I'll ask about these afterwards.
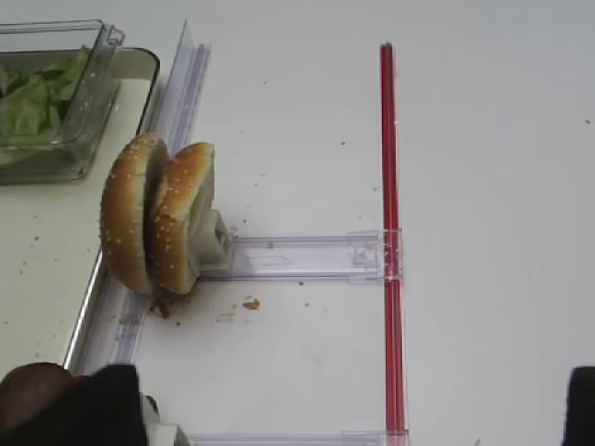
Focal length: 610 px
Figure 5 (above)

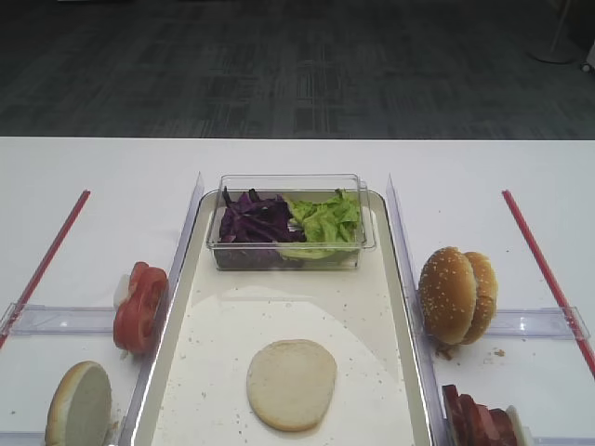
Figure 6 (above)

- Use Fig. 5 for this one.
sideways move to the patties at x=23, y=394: Left: 15.3cm
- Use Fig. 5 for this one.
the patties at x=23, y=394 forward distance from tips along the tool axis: 14.5cm
